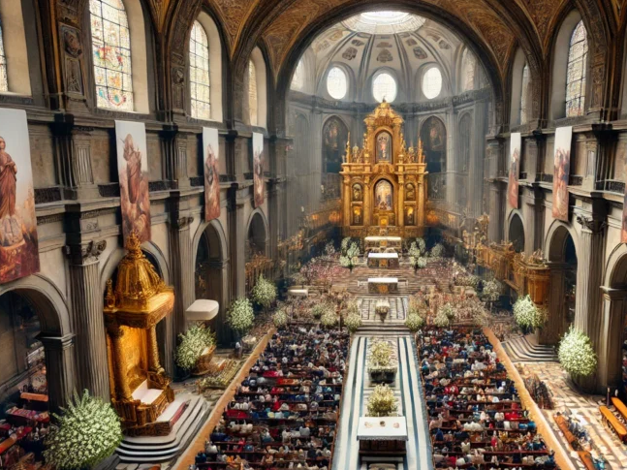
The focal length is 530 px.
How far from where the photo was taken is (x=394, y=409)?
1723cm

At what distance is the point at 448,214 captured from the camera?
42.1 metres

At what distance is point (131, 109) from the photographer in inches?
734

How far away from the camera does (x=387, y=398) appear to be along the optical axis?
17026mm

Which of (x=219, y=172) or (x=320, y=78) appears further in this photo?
(x=320, y=78)

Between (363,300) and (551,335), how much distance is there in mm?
11737

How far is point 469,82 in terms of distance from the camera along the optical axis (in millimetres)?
37918

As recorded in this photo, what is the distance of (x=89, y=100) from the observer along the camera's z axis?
15.5 metres

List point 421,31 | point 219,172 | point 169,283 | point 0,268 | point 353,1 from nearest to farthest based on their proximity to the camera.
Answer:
point 0,268, point 169,283, point 219,172, point 353,1, point 421,31

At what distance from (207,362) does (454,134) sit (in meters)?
27.4

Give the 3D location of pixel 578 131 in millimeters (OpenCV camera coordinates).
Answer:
(9708, -3809, 18676)

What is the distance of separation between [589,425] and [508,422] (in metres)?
3.05

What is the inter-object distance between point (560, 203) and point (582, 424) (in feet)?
28.3

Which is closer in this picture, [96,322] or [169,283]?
[96,322]

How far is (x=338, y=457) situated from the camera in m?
15.7

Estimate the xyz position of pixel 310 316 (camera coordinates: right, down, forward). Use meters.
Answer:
(-0.10, 4.44, 28.84)

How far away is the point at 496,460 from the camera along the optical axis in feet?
44.5

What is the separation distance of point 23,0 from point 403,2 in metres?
20.0

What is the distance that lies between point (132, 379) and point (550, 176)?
743 inches

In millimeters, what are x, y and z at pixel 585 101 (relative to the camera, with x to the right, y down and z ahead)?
(10331, -5077, 19313)

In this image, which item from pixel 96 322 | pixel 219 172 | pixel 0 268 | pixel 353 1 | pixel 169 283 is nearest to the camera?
pixel 0 268

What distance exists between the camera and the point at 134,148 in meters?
17.1

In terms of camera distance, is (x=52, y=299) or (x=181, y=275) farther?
(x=181, y=275)
